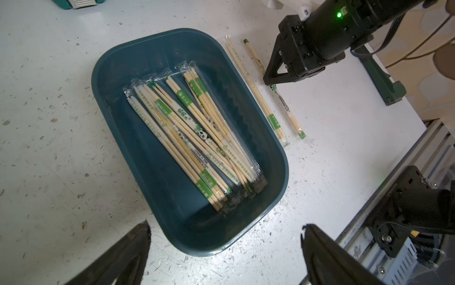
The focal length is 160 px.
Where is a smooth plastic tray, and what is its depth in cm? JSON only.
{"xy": [201, 233], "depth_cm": 20.3}
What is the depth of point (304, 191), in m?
0.28
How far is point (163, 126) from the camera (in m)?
0.23
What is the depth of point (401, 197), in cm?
30.1
